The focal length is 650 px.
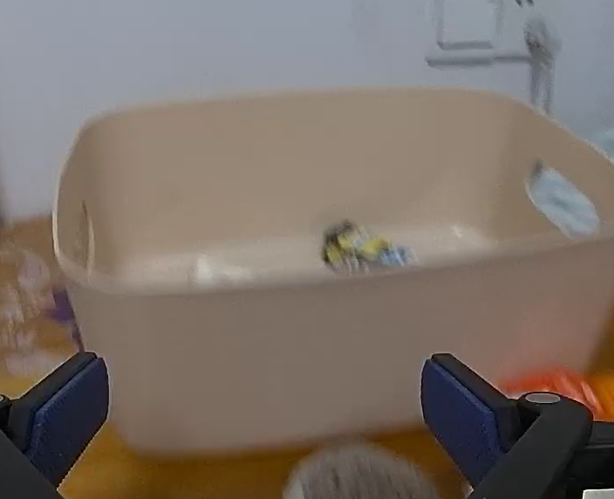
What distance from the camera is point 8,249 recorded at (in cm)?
47.0

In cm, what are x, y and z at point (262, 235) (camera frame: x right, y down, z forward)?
(-3.1, -1.0, 46.2)

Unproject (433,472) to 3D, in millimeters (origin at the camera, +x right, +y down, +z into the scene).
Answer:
(64, 112, 310)

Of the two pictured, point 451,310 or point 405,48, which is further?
point 405,48

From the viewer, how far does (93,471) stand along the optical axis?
11.90 inches

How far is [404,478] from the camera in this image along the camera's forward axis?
0.262 m

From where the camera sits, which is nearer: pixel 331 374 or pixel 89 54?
pixel 331 374

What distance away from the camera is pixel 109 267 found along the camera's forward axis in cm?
40.5

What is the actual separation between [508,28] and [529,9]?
0.037 meters

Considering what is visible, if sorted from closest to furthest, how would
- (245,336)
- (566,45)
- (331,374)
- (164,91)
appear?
(245,336) → (331,374) → (164,91) → (566,45)

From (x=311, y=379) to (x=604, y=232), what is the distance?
150mm

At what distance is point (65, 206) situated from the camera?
30.0 cm

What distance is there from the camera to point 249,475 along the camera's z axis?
30.8 cm

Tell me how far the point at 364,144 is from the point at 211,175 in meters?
0.108

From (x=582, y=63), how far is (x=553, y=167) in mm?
393

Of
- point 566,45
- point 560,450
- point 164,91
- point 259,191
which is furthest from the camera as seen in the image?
point 566,45

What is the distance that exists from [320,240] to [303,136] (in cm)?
7.8

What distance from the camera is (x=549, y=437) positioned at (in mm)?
91

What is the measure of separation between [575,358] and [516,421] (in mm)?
254

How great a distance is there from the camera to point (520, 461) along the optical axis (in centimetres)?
8.4

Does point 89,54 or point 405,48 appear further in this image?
point 405,48

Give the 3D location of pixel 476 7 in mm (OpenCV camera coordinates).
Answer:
(171, -238, 602)

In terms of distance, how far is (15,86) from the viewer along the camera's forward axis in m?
0.458
